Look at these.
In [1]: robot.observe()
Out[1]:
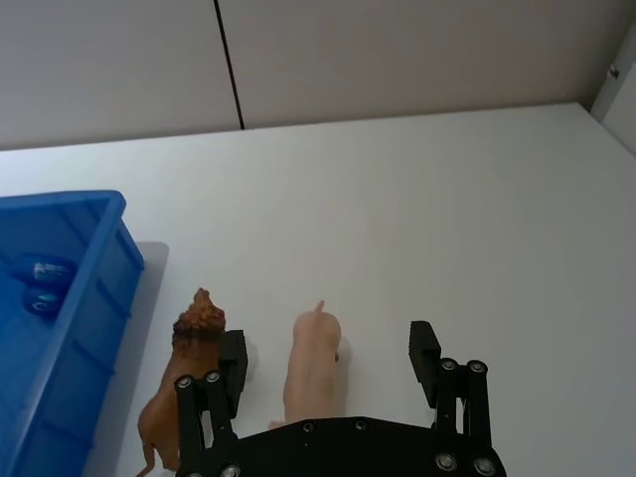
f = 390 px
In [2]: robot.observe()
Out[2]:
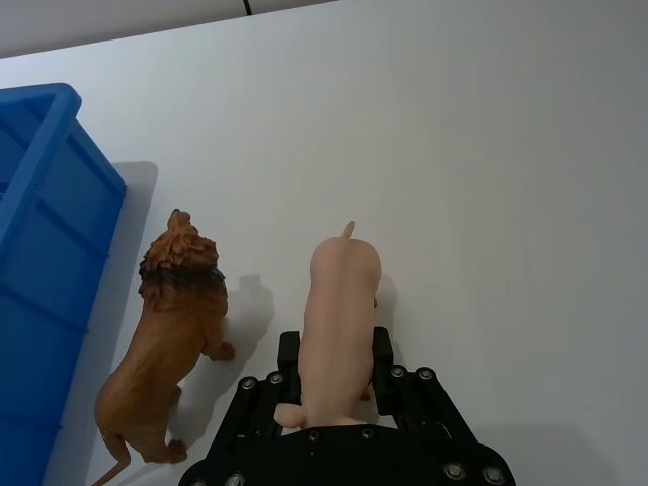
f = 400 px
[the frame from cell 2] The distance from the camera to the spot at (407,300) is eight inches.
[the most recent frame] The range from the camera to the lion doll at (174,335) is six inches.
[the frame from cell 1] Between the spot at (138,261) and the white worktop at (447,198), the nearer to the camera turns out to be the spot at (138,261).
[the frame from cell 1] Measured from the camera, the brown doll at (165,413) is eight inches away.
